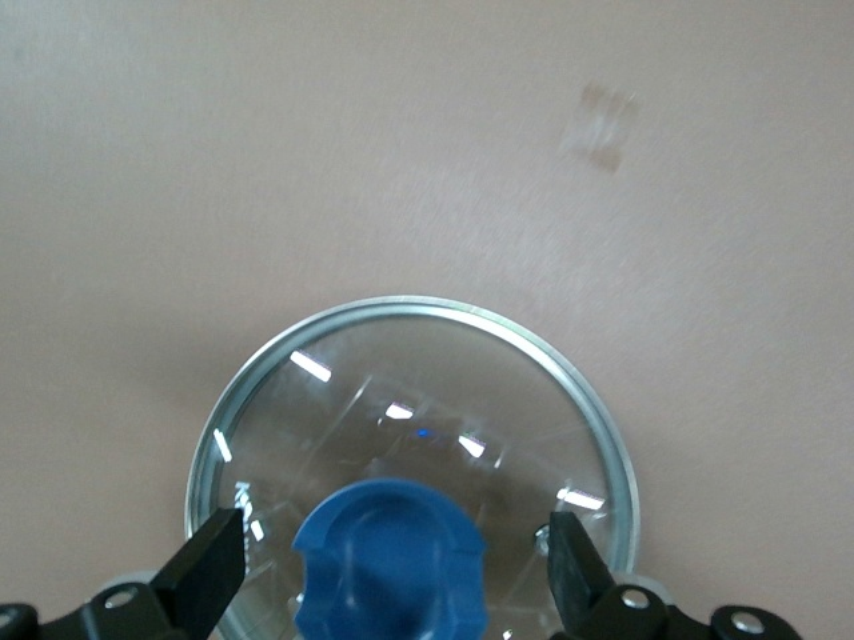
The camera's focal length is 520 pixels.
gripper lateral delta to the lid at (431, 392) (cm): right by 1
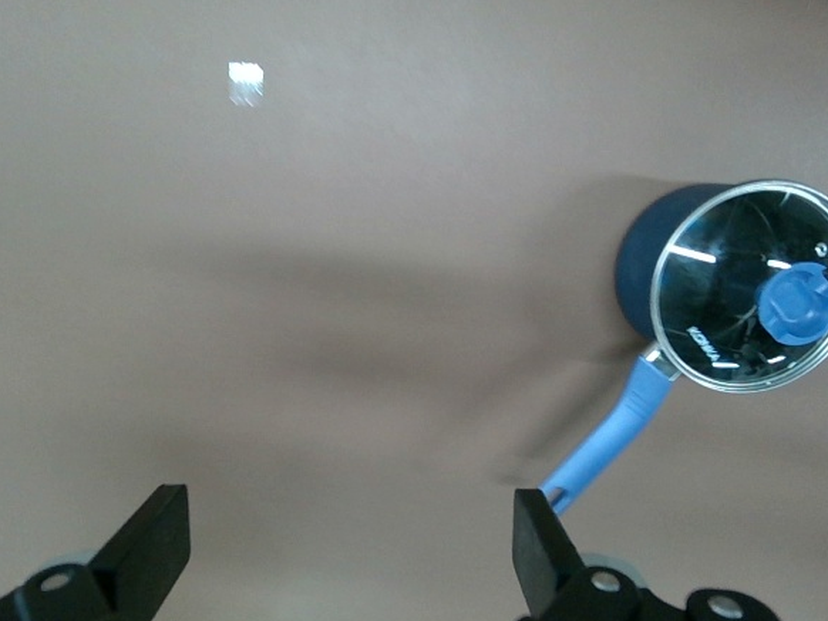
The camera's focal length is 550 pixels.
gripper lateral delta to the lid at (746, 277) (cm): right by 28
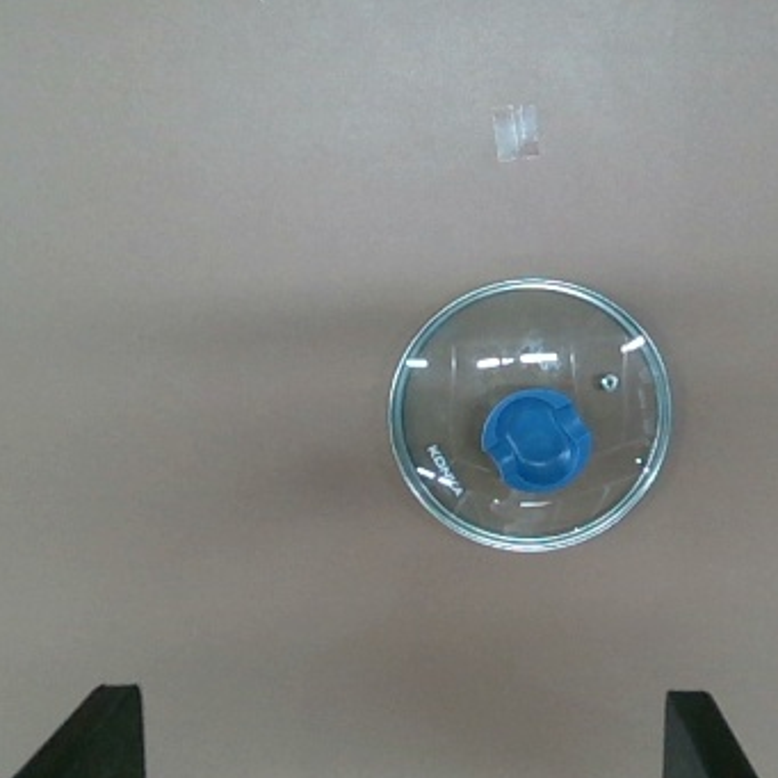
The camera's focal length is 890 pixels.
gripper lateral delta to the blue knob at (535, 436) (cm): right by 5
